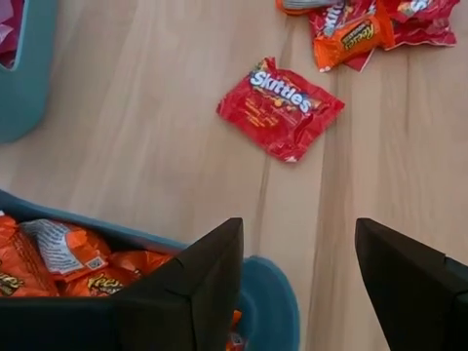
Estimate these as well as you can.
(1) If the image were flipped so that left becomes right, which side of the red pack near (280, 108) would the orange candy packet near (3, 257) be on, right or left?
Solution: Right
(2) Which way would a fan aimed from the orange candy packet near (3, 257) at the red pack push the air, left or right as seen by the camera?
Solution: Right
